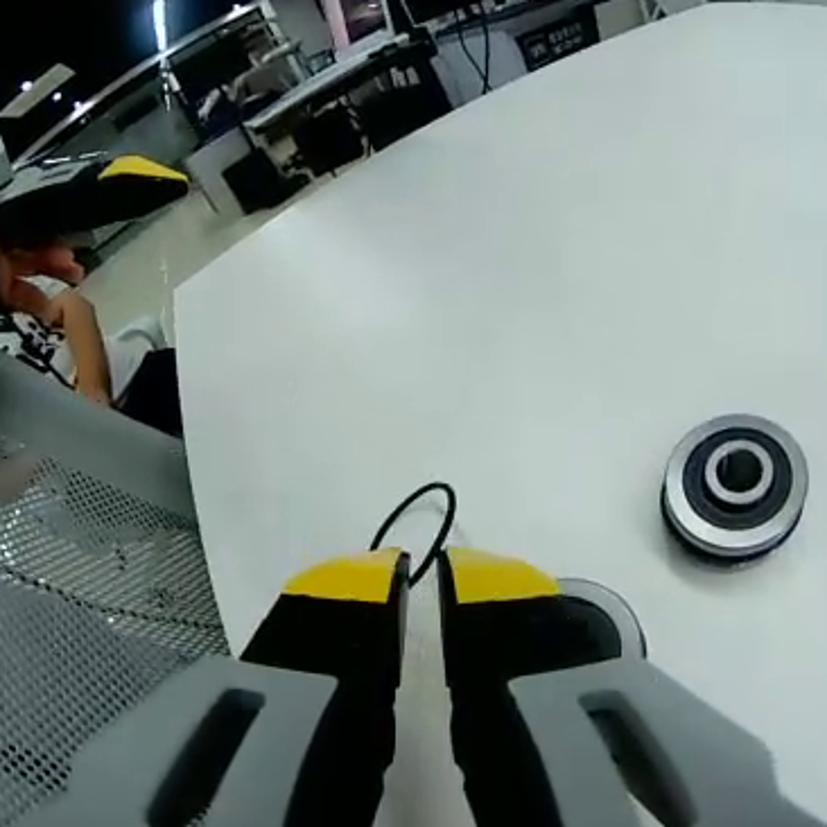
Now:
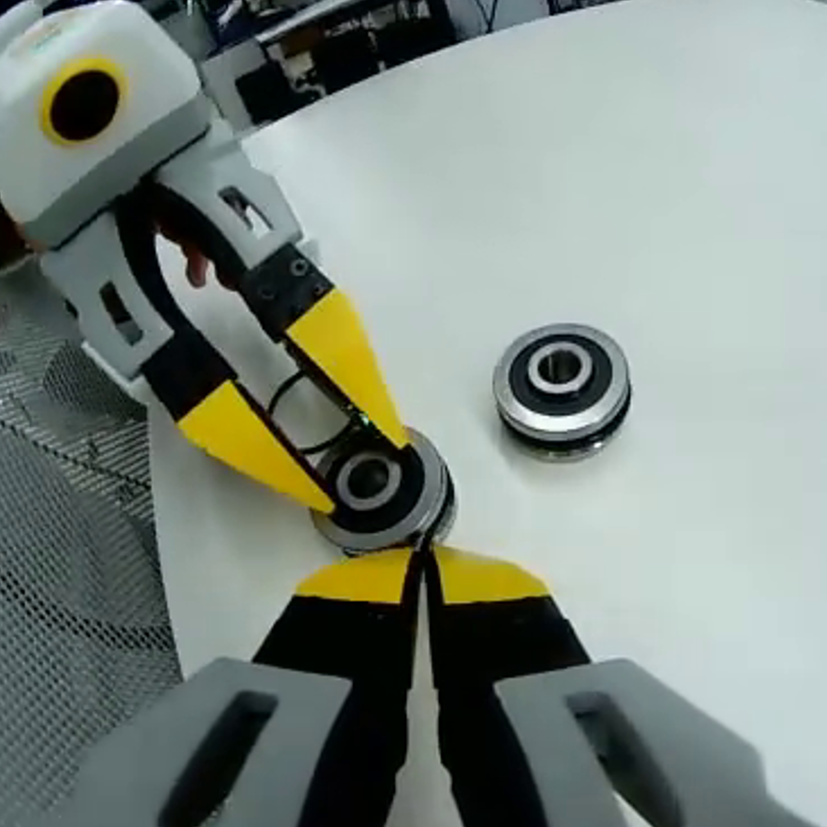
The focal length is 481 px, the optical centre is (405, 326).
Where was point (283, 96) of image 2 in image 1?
[273, 183]
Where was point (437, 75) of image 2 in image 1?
[441, 145]
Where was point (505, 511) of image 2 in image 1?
[691, 637]
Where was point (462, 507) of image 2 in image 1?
[649, 641]
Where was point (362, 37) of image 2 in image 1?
[343, 115]
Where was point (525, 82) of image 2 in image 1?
[549, 138]
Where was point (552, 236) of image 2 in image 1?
[651, 308]
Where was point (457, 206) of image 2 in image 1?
[530, 287]
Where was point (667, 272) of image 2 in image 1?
[783, 329]
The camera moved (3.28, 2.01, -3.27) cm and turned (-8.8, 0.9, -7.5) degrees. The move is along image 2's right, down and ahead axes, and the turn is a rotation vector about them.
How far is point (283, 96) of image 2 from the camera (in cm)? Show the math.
Match in image 1: (273, 183)
Lens distortion: too large to triangulate
Estimated depth ≈ 338.4 cm
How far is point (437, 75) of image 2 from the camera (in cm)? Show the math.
Match in image 1: (441, 145)
Lens distortion: too large to triangulate
Estimated depth ≈ 47.1 cm
